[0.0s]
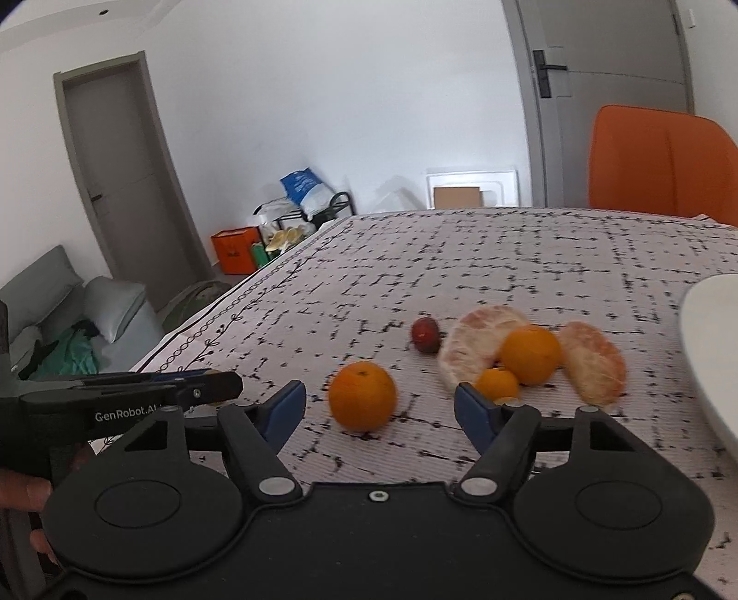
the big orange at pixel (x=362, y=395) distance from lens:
18.4 centimetres
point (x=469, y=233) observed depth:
41.4 centimetres
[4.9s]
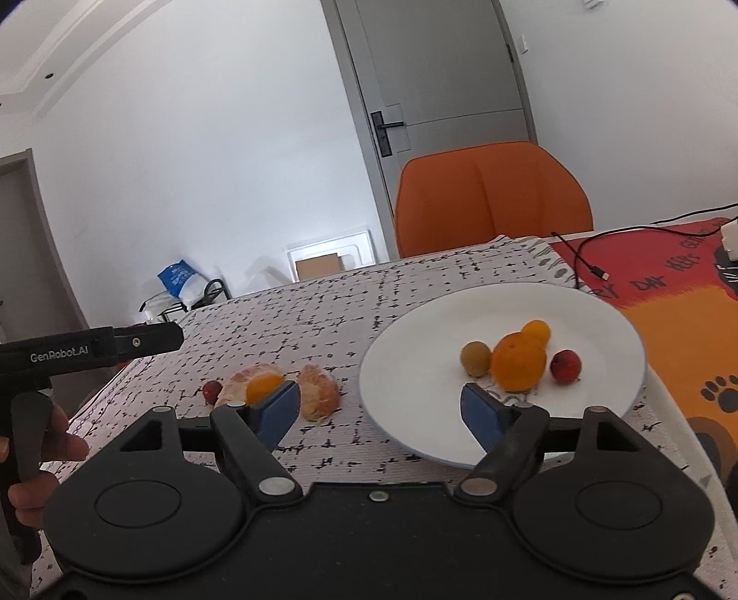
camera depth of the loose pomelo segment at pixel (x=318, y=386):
27.6 centimetres
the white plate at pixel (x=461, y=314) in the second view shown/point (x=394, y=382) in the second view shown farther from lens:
The white plate at pixel (x=461, y=314) in the second view shown
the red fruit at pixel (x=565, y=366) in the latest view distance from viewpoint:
21.3 centimetres
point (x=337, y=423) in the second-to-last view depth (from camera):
19.6 centimetres
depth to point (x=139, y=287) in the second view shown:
201.9 centimetres
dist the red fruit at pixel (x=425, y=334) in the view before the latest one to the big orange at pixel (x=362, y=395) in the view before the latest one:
7.2 centimetres
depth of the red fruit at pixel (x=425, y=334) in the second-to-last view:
23.6 centimetres
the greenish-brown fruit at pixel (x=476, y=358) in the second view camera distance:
25.2 centimetres
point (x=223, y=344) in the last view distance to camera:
44.0 centimetres
